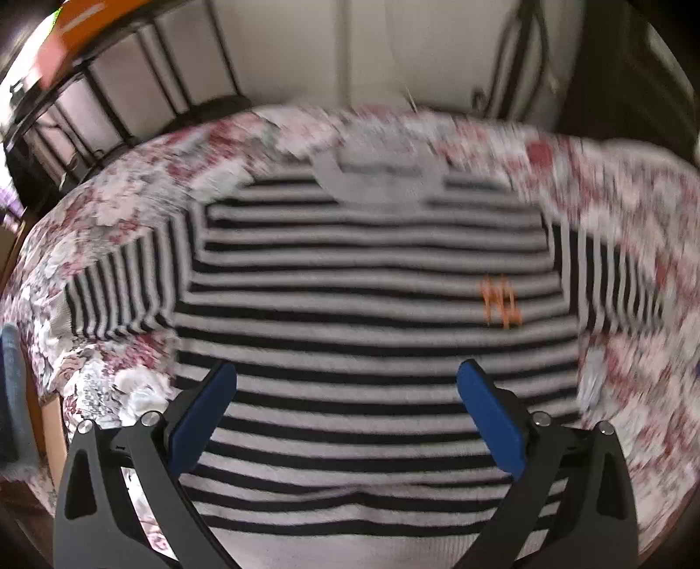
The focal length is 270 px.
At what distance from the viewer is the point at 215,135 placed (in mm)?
332

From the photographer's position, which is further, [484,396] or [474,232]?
[474,232]

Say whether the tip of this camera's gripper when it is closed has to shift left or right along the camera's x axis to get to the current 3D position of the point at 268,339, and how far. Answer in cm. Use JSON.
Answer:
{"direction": "left", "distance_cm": 7.3}

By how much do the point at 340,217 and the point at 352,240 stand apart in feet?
0.111

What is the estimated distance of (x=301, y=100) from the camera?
2.033ft

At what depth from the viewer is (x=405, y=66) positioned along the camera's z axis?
0.552m

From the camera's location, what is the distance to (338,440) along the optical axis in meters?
0.206

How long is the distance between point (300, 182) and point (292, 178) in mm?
13

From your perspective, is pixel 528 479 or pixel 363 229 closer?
pixel 528 479

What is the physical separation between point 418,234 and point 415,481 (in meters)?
0.241

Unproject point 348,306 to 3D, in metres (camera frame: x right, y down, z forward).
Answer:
(0.003, 0.016, 0.252)

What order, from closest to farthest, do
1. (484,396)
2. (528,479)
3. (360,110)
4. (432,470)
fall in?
(528,479) → (484,396) → (432,470) → (360,110)

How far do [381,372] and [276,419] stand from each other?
105mm

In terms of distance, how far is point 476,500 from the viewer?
161 mm

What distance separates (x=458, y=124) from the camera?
1.089 ft

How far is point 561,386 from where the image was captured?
0.190m

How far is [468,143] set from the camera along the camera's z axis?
311mm

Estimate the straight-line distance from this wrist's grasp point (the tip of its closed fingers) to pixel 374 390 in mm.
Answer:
113

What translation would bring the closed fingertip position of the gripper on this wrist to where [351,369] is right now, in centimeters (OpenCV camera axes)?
(0.5, 3.8, 10.4)

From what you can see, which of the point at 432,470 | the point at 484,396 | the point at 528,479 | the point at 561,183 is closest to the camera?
the point at 528,479

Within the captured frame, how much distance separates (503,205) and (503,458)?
30.8cm

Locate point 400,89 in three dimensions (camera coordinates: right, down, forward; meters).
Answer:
(0.159, -0.588, 0.622)

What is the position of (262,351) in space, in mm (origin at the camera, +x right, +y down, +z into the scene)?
(-79, 60, 242)

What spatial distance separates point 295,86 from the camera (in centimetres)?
63.6

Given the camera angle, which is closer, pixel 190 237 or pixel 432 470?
pixel 432 470

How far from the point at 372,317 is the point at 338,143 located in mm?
243

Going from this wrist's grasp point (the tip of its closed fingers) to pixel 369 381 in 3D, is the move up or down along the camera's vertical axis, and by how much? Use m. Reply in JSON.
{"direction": "down", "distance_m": 0.048}
